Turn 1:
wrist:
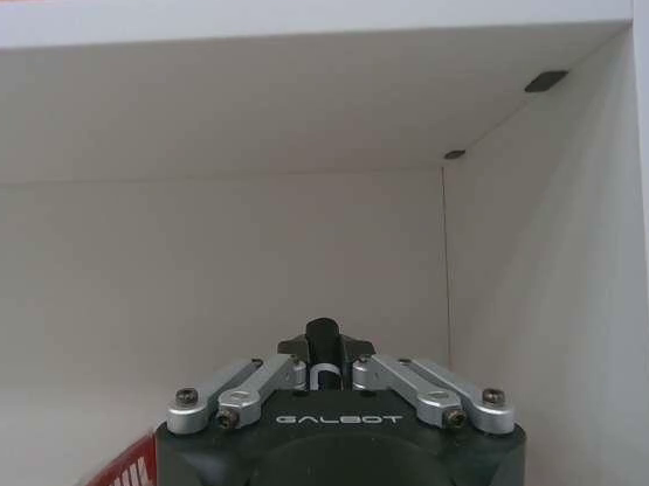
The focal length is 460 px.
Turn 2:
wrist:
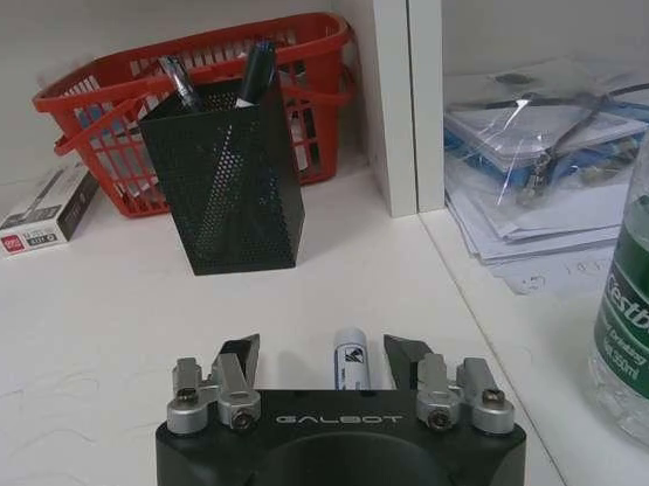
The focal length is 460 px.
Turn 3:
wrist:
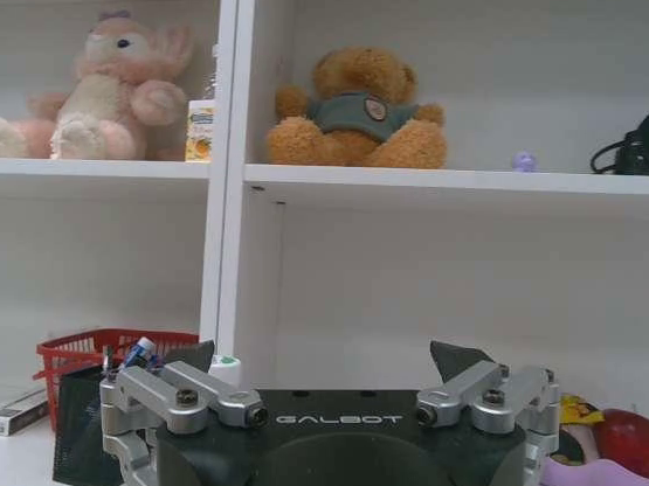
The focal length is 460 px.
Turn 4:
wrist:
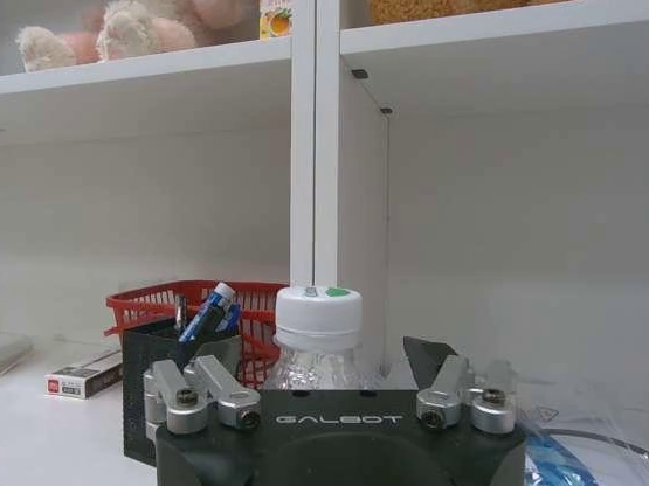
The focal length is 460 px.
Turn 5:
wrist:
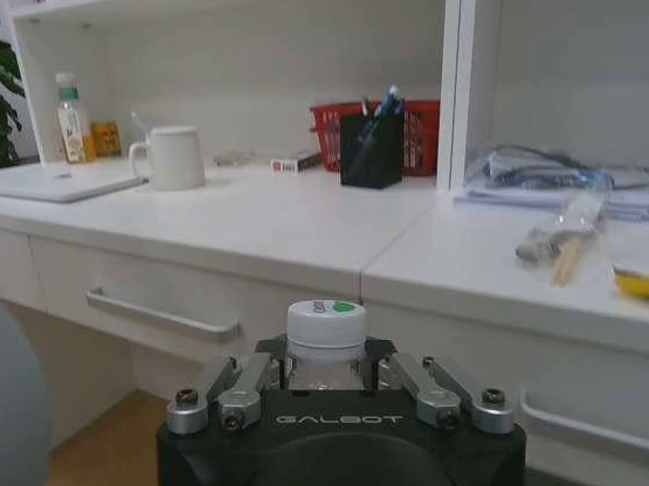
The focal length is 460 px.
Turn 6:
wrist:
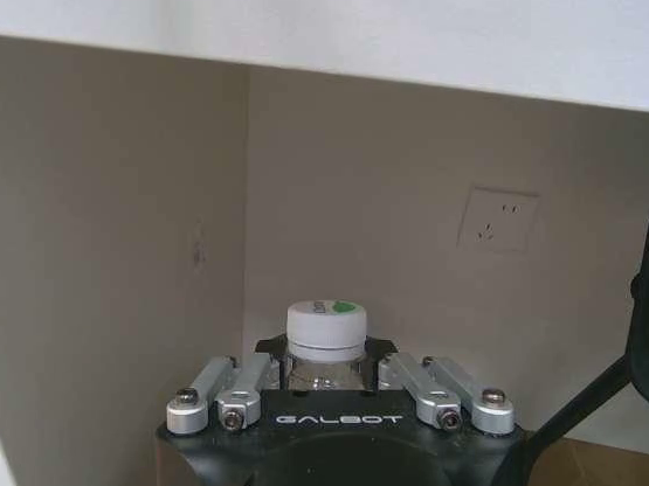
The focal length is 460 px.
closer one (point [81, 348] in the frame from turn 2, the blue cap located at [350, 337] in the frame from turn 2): The blue cap located at [350, 337] in the frame from turn 2.
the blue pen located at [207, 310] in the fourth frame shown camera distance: 380 millimeters.
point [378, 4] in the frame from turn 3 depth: 720 millimeters.
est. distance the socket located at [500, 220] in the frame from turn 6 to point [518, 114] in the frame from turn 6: 124 millimeters.
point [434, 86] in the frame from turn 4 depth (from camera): 428 millimeters.
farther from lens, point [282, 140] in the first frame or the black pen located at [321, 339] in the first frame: Point [282, 140] in the first frame.
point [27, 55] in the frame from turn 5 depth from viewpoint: 1037 millimeters.
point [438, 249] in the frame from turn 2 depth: 297 millimeters.
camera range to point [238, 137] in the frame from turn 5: 1094 millimeters.
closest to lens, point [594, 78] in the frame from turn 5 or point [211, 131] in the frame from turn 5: Point [594, 78] in the frame from turn 5.
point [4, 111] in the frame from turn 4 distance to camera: 507 millimeters.
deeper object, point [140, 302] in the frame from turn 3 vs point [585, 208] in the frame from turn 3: Point [140, 302] in the frame from turn 3.
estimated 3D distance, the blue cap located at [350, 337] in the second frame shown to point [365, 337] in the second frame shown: 9 millimeters.
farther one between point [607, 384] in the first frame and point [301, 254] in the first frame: Point [301, 254] in the first frame.
